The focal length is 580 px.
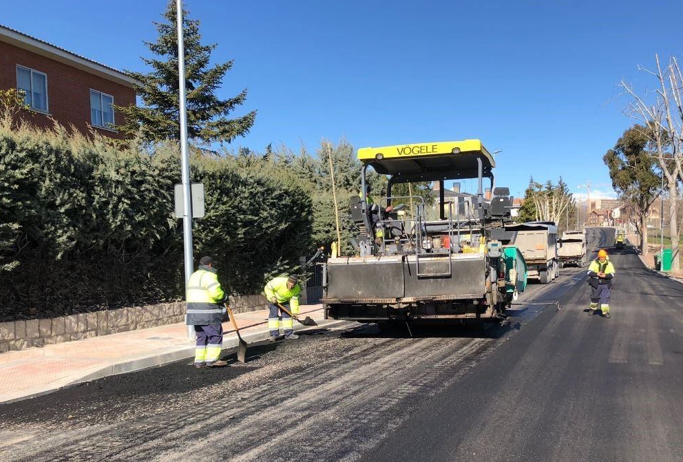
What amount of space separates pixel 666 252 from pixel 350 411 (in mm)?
33906

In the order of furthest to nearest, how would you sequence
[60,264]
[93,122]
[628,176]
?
[628,176], [93,122], [60,264]

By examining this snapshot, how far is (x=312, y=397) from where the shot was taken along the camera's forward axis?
5.95 meters

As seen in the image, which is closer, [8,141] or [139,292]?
[8,141]

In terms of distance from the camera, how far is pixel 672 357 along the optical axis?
25.7 feet

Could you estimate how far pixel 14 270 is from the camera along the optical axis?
873 centimetres

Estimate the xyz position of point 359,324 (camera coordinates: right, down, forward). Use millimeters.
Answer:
(366, 1949, 12110)

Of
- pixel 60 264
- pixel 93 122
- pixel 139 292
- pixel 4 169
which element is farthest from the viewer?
pixel 93 122

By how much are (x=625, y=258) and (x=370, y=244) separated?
1812 inches

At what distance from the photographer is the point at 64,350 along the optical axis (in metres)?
8.68

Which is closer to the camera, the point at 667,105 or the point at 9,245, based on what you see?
the point at 9,245

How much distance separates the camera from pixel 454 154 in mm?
9652

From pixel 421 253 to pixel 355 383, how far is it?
3415mm

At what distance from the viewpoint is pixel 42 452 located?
4.52 meters

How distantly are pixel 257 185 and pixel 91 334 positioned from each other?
15.7ft

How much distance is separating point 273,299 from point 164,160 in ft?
11.1

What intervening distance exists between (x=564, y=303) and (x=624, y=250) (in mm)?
55327

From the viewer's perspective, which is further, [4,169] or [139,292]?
[139,292]

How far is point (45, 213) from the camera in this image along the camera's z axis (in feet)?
28.0

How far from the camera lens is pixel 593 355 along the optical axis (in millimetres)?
8056

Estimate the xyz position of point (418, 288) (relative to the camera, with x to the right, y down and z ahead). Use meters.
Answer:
(1.18, 0.88, 8.86)

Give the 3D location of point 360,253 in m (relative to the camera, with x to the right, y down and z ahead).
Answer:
(0.32, 0.37, 9.85)

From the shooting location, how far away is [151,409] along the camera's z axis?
5.73 m
